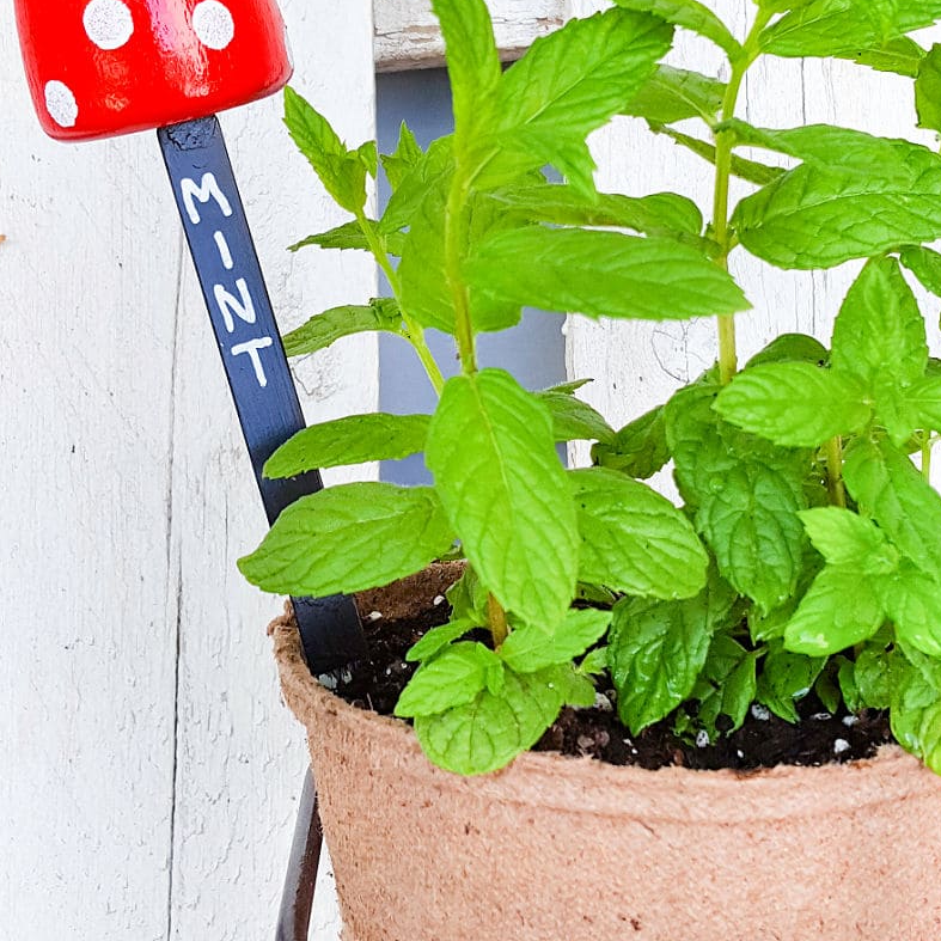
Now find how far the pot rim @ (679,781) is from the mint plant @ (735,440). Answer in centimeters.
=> 5.2 cm.
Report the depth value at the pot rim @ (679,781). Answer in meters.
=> 0.316 m.
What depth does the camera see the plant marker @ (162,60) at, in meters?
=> 0.343 m.
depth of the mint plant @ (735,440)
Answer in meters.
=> 0.333 m.
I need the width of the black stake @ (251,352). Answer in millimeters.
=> 10 mm.
